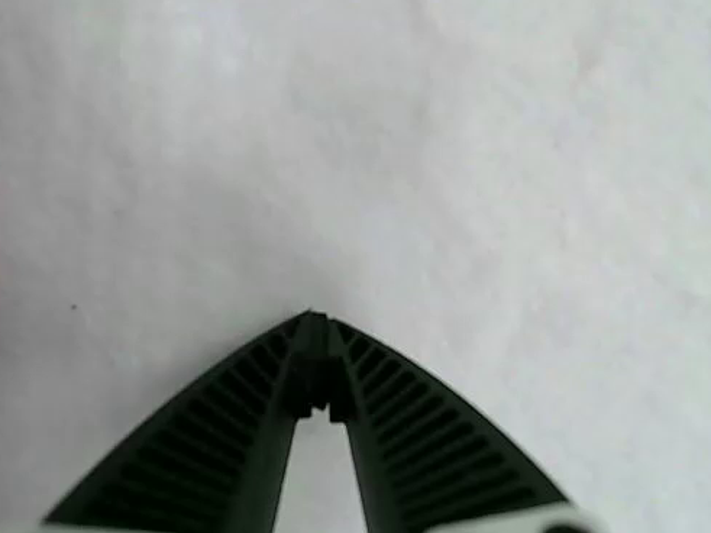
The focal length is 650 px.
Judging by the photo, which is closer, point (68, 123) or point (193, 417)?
point (193, 417)

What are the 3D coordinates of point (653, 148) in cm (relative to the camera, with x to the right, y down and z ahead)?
(5.4, -2.1, 11.7)

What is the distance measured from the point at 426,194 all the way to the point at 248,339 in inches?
1.78

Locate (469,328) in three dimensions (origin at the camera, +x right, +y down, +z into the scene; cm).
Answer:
(2.2, 1.2, 12.7)

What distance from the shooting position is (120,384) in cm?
13.5

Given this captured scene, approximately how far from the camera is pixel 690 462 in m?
0.13

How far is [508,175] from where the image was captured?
12.0cm

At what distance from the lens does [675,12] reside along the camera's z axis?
0.11 metres

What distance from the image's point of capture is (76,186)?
127 millimetres

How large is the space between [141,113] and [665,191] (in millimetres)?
98

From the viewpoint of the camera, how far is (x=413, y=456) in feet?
0.30

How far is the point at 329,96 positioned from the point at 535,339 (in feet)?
0.20

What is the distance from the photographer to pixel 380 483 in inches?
3.44

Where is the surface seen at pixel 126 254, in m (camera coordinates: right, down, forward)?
(-0.045, -0.002, 0.129)

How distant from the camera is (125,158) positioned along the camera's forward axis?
0.410 ft

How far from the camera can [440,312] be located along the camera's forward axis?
4.98 inches

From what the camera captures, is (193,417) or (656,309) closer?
(193,417)

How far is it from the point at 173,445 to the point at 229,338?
38 millimetres

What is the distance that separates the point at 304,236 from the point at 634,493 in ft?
0.27

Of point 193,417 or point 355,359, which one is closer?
point 193,417

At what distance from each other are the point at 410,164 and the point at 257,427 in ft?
0.18
